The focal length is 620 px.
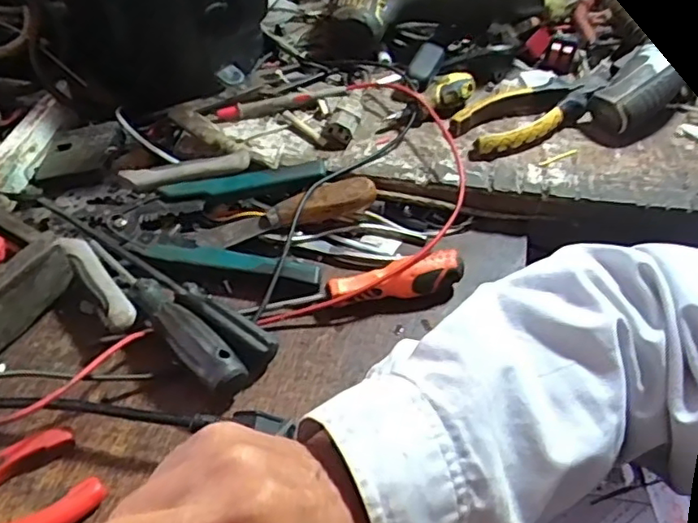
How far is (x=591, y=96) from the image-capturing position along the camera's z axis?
522 mm

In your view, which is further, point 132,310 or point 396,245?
point 396,245

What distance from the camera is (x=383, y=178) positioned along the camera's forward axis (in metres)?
0.481

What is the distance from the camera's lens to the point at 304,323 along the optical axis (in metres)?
0.414

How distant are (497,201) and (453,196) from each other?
0.114ft

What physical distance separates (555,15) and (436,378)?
45.3cm

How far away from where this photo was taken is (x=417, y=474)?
25.2 cm

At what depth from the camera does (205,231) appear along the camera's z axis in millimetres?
461

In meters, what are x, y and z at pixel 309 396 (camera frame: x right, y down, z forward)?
(-0.024, 0.082, 0.374)

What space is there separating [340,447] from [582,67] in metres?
0.480

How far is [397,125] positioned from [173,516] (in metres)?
0.390

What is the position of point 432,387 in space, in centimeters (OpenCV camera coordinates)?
(3.8, 5.8, 28.3)

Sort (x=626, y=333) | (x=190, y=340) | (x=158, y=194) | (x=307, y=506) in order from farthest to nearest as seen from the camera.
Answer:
(x=158, y=194)
(x=190, y=340)
(x=626, y=333)
(x=307, y=506)

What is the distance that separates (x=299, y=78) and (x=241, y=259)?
0.224 metres

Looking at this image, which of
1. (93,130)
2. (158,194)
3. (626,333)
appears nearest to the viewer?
(626,333)

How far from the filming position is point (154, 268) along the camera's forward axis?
0.419 metres

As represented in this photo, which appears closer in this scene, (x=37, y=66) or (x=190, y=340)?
(x=190, y=340)

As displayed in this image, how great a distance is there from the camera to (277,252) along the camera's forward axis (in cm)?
45.8

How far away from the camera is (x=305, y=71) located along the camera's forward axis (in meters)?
0.584

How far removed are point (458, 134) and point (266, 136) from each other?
160 millimetres

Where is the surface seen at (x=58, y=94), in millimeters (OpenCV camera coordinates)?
(-241, -138, 514)

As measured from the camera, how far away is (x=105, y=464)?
0.337 meters
